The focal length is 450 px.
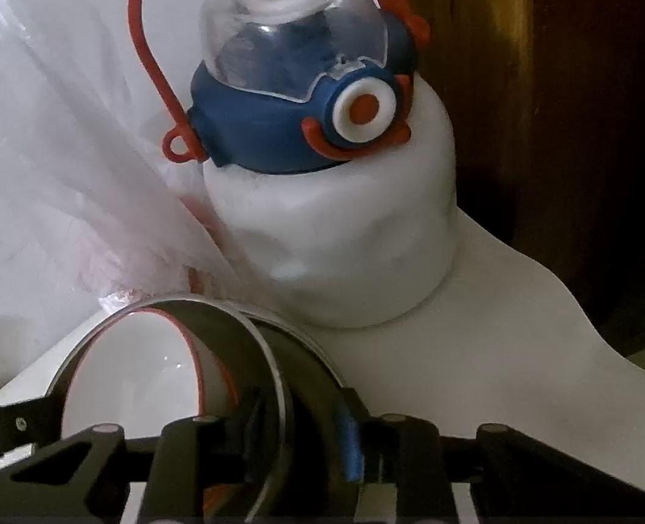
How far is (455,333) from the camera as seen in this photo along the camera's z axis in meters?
0.211

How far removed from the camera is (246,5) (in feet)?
0.424

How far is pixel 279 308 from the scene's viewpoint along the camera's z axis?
0.735ft

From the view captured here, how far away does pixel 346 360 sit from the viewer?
0.218 meters

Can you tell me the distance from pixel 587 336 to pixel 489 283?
5.8cm

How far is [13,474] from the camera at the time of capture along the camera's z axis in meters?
0.060

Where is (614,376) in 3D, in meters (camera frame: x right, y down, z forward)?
(0.138, 0.051, 0.176)

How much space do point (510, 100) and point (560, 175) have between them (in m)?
0.079

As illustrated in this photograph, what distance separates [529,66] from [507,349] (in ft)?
0.425

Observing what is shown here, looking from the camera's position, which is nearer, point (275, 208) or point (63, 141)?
point (63, 141)

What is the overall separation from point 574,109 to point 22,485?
273mm

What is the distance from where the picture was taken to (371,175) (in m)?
0.154

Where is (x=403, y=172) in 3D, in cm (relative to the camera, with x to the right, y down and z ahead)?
(2.9, -3.2, 15.7)

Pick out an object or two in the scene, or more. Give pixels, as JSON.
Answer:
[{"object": "water bottle", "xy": [306, 111]}, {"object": "steel bowl", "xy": [287, 374]}]

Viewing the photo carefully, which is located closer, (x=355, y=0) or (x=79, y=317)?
(x=355, y=0)

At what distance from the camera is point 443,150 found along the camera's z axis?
167 millimetres

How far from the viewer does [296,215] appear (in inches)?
6.37

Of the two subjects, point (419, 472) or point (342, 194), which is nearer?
point (419, 472)
